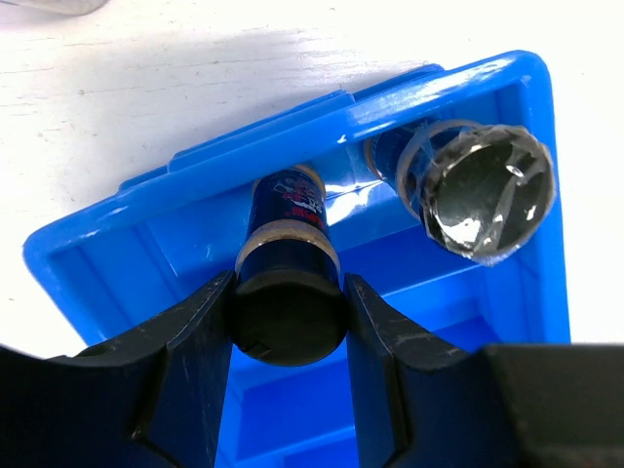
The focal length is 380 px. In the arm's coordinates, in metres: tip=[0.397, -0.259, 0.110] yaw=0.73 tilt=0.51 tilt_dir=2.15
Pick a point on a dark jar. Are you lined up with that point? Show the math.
Dark jar: at (290, 200)
Going straight down, the gripper lands at: (291, 280)
Offset right in the picture ~ 0.001 m
Offset up in the picture ~ 0.027 m
Picture right, in the arm's axes = (cos(yaw), sin(yaw)) = (cos(0.73), sin(0.73)) = (0.745, 0.667)
Picture up, in the arm's axes = (-sin(yaw), cos(yaw)) = (-0.667, 0.745)
Move = offset right * picture right + offset up * picture up = 0.001 * (0.745, 0.667) + 0.027 * (-0.667, 0.745) = (-0.017, 0.021) m
Goal = tip + move = (0.397, -0.259) + (-0.017, 0.021) = (0.380, -0.238) m
Distance to move = sqrt((-0.017)**2 + 0.021**2) = 0.027 m
Lined up (within 0.02 m)? 0.027 >= 0.02, so no
